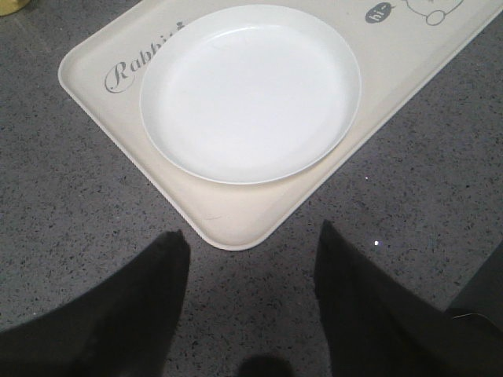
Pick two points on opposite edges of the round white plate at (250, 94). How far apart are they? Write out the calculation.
True size ≈ 18.4 cm
Edge pixels: (141, 94), (359, 94)
Size in the image = 359 - 141 = 218 px
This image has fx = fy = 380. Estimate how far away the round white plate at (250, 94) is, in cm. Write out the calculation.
Depth = focal length * true size / size in the image = 380 * 18.4 / 218 = 32.1 cm
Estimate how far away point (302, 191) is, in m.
0.295
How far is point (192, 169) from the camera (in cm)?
30.7
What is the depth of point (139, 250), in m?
0.289
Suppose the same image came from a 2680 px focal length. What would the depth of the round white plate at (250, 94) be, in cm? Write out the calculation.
Depth = focal length * true size / size in the image = 2680 * 18.4 / 218 = 226.2 cm
